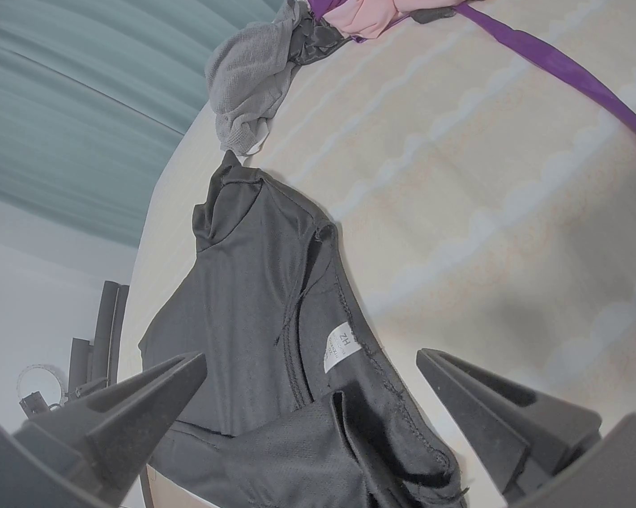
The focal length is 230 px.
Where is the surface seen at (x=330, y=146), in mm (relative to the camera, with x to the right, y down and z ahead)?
(13, -104, 211)

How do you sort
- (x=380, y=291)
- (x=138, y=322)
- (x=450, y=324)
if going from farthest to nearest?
(x=138, y=322) → (x=380, y=291) → (x=450, y=324)

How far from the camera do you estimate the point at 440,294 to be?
0.12 meters

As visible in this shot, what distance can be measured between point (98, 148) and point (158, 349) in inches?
69.98

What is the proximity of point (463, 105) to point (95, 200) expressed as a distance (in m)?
2.51

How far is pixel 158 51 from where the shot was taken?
84.1 centimetres

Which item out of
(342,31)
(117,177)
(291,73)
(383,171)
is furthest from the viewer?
(117,177)

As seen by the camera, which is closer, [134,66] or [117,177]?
[134,66]

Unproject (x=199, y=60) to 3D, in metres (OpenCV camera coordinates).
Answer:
(-0.674, -1.116, 0.971)

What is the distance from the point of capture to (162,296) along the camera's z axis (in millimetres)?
462

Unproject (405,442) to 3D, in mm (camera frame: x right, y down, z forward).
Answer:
(48, 101, 101)

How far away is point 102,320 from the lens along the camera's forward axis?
1.60 m

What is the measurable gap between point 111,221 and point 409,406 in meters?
2.67

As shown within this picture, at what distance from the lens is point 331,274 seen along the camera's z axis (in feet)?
0.55

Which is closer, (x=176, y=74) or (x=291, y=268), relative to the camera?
(x=291, y=268)

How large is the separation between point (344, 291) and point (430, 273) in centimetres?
5.7

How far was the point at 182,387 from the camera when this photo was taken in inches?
2.79

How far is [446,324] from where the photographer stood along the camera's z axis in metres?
0.11

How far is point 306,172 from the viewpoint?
22.4cm

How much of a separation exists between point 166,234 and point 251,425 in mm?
595

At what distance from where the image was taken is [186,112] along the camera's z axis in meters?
1.21

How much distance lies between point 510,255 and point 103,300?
2.73 m

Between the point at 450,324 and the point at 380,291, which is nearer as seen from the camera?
the point at 450,324
